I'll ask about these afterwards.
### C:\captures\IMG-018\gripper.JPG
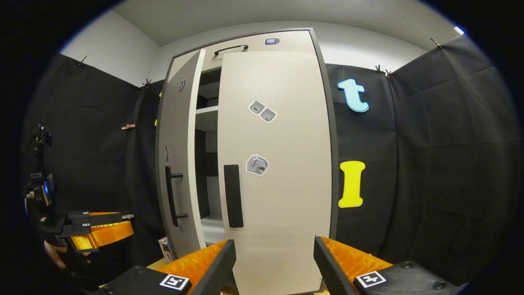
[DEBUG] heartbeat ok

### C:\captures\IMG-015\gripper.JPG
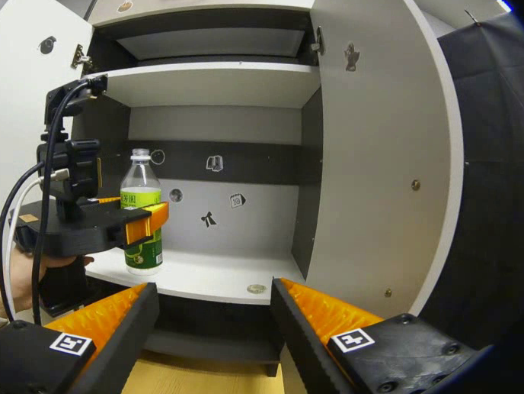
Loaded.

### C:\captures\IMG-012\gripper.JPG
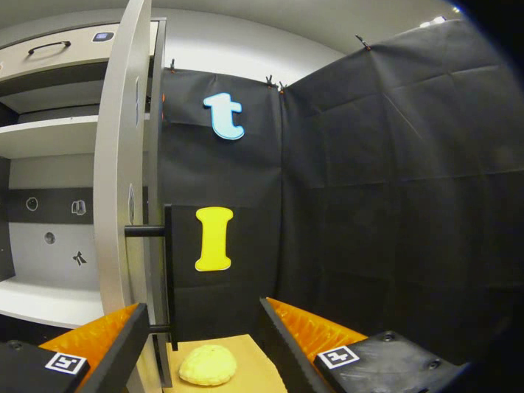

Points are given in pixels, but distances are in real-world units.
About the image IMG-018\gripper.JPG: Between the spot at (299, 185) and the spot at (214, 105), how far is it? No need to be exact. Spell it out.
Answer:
Sixty-four centimetres
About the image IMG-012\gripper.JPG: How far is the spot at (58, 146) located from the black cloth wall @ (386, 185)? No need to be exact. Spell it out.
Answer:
One hundred one centimetres
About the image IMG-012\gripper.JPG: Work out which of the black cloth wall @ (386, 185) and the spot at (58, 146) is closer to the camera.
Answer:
The spot at (58, 146)
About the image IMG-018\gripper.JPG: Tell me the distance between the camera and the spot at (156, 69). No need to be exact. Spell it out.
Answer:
One hundred twenty-eight centimetres
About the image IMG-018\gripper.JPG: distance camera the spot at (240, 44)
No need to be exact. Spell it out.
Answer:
Forty-nine centimetres
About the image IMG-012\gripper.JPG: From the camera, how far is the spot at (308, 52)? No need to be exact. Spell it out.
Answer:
One hundred forty-nine centimetres
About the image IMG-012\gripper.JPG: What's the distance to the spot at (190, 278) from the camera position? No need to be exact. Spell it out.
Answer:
Ninety-five centimetres
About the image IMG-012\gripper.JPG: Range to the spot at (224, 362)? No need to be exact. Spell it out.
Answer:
Fifty-eight centimetres
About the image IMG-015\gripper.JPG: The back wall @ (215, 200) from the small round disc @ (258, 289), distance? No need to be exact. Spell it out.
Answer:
Twenty-nine centimetres
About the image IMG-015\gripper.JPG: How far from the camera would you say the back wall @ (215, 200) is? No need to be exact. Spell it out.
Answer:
Sixty-three centimetres
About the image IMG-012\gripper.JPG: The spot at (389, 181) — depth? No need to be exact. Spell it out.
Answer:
Seventy-four centimetres
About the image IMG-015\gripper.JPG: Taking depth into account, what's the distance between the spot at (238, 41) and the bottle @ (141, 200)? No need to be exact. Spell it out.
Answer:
Fifty-three centimetres
